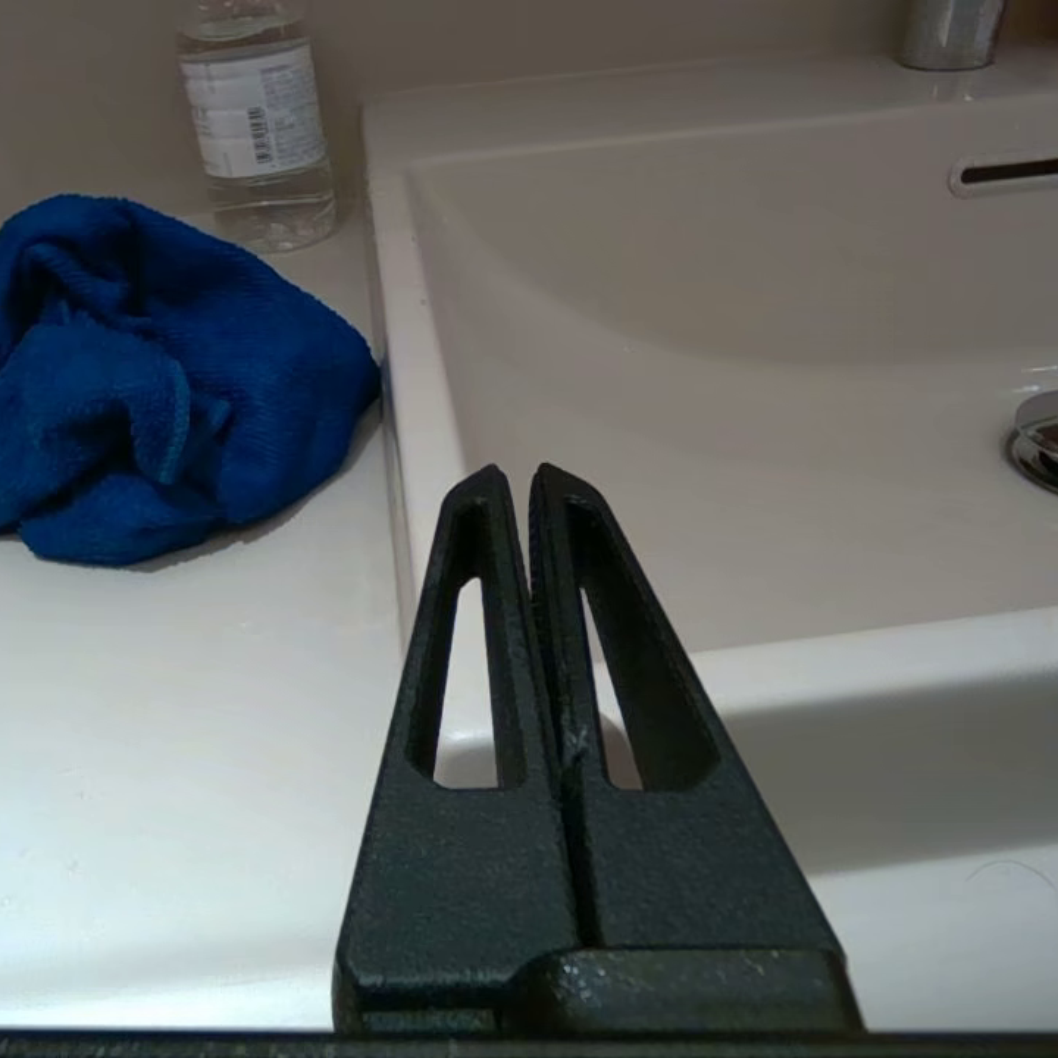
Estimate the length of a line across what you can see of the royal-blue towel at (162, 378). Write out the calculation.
Physical span: about 11.9 cm
Edges: (94, 565), (215, 237)
Span in the image = sqrt((215 - 94)^2 + (565 - 237)^2) = 350 px
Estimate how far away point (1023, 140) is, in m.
0.448
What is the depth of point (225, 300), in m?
0.328
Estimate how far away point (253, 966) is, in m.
0.200
